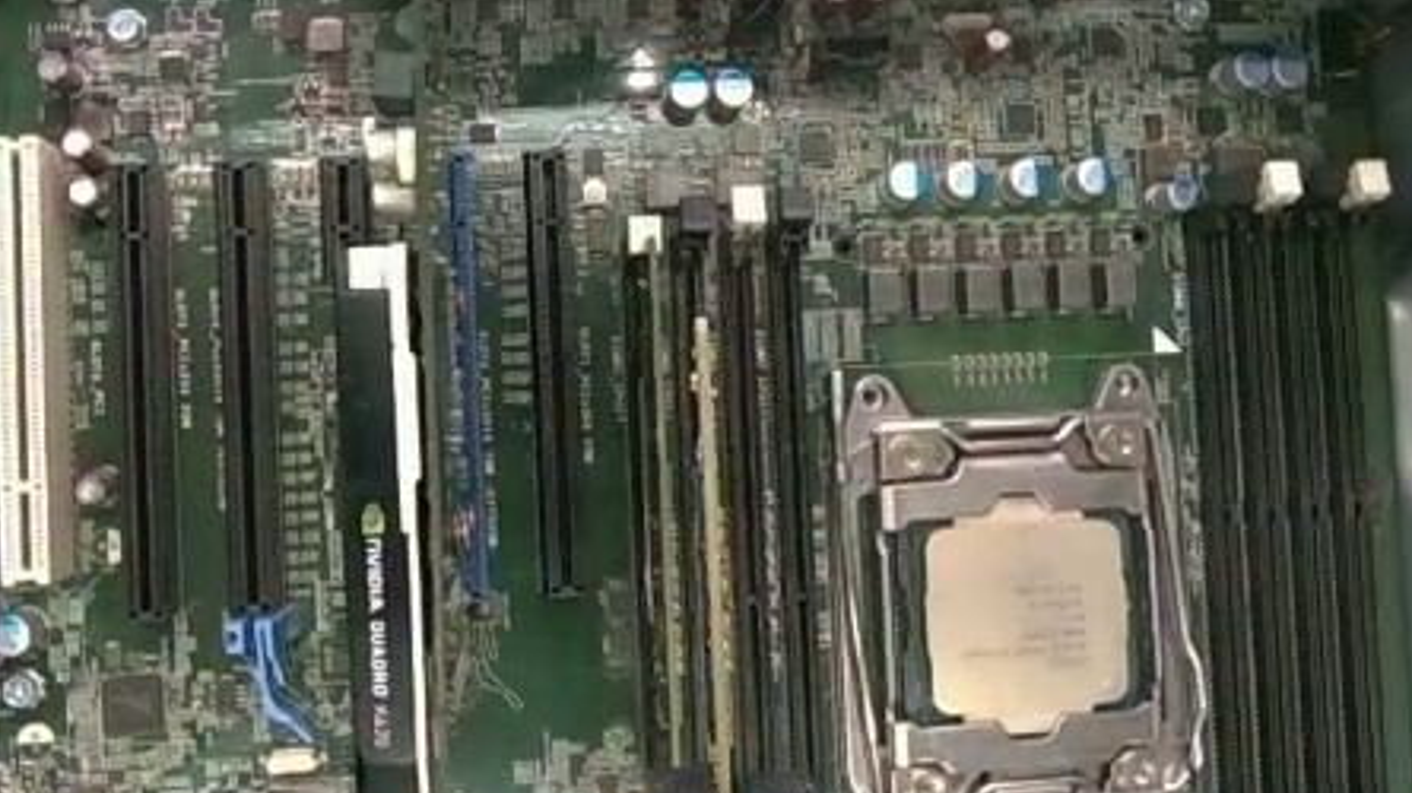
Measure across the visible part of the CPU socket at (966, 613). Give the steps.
Actual size ≈ 7.5 cm
Endpoints: (839, 622), (1181, 598)
Size in the image = sqrt((1181 - 839)^2 + (622 - 598)^2) = 343 px
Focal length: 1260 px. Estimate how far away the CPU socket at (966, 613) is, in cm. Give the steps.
Distance from the camera = focal length * actual size / size in the image = 1260 * 7.5 / 343 = 27.6 cm
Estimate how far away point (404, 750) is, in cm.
18.8
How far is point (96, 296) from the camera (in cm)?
25.2
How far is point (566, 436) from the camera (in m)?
0.260
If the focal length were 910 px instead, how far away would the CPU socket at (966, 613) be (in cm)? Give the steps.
Distance from the camera = focal length * actual size / size in the image = 910 * 7.5 / 343 = 19.9 cm
